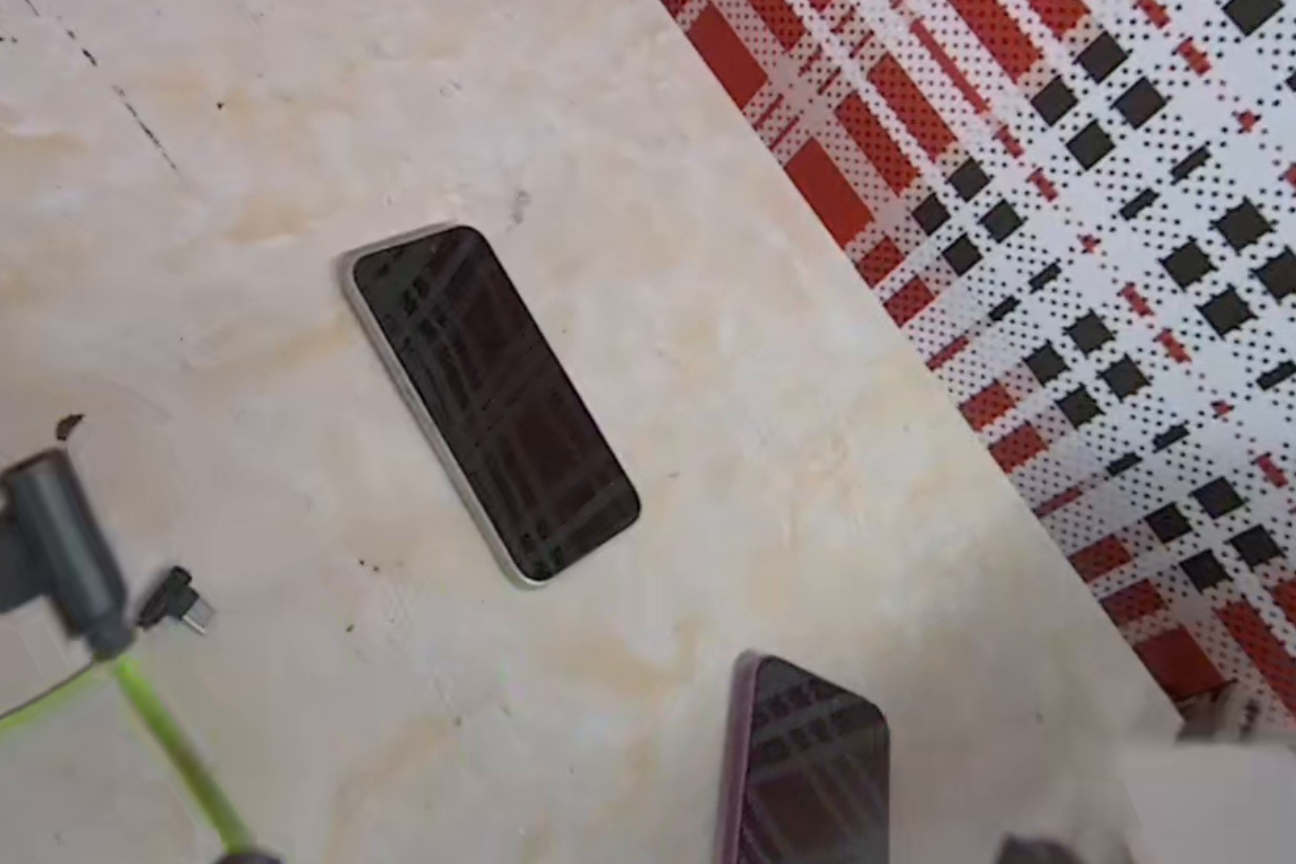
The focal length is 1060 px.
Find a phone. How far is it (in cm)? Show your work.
Position in the image: (542, 481)
Edges: (398, 240), (585, 554)
Size in the image = √((585 - 398)² + (554 - 240)²) = 365 px
Real size ≈ 14.7 cm
Depth = focal length · real size / size in the image = 1060 · 14.7 / 365 = 42.7 cm
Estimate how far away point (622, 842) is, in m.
0.376
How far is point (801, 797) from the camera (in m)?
0.415
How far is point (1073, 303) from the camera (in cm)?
62.5
